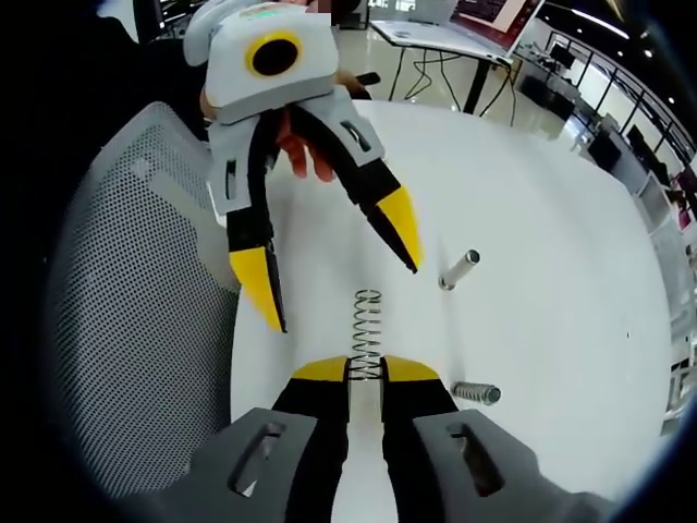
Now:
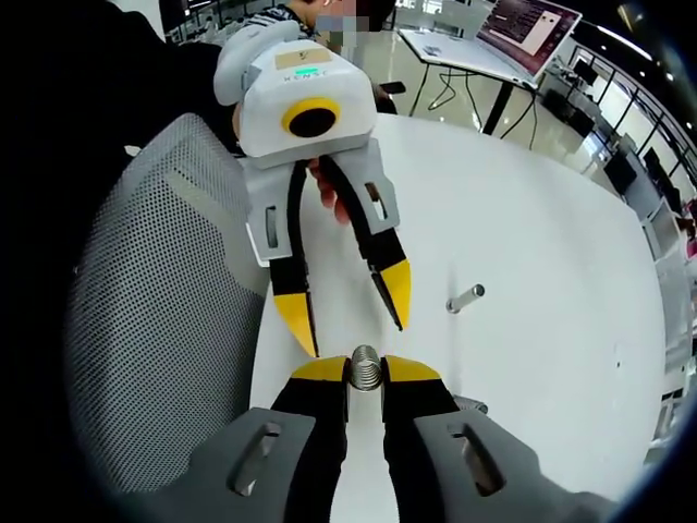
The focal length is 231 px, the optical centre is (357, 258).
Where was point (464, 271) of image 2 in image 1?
[454, 245]
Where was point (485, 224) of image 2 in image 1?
[471, 197]
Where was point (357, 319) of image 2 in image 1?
[343, 304]
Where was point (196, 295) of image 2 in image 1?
[170, 290]
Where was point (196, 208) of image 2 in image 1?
[167, 198]
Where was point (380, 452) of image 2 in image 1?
[379, 452]
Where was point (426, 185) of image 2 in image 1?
[406, 162]
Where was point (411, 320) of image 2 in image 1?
[401, 301]
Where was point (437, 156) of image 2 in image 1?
[415, 134]
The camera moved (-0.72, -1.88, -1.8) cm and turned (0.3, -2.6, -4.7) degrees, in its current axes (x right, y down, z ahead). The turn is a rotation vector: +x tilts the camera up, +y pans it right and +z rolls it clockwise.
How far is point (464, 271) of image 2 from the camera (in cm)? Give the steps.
Match in image 1: (454, 245)
Lens distortion: too large to triangulate
Estimated depth ≈ 24.5 cm
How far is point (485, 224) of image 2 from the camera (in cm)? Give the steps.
Match in image 1: (471, 197)
Lens distortion: too large to triangulate
Estimated depth ≈ 27.7 cm
